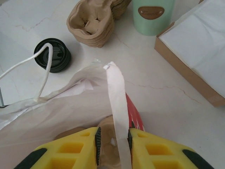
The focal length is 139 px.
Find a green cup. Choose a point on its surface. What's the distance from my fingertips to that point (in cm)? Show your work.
Where the fingertips would meet: pixel (113, 134), depth ≈ 9.4 cm
Green cup: pixel (153, 16), depth ≈ 32.2 cm
Ahead = object depth − fingertip depth = 32.2 − 9.4 = 22.8 cm
Right of the fingertips ≈ 9.6 cm
Down from the fingertips ≈ -19.4 cm
Distance = √(ahead² + right² + down²) = √(22.8² + 9.6² + (-19.4)²) = 31.4 cm
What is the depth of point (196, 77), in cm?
29.7
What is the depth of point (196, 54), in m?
0.31
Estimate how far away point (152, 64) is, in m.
0.37
